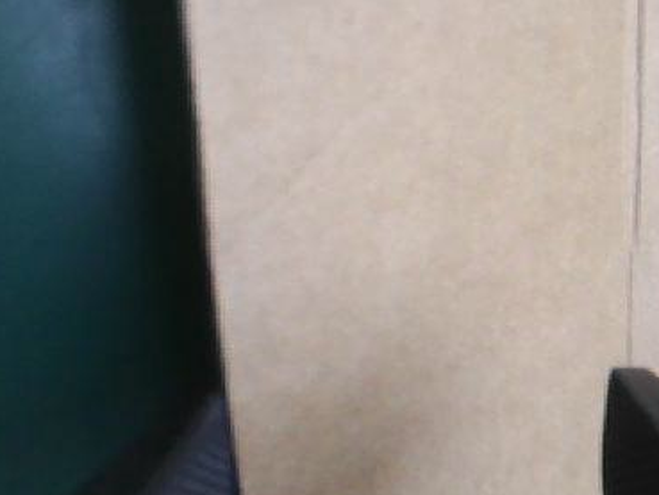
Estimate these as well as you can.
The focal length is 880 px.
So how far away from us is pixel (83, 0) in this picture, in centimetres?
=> Roughly 13.1 centimetres.
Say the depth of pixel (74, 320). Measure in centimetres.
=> Looks like 13.9 centimetres.
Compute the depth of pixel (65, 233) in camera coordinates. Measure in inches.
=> Roughly 5.4 inches from the viewpoint.
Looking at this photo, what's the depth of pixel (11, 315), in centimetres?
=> Roughly 13.5 centimetres.
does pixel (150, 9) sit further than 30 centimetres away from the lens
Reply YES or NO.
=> NO
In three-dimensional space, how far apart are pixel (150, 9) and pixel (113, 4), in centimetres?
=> 0.5 centimetres or so.
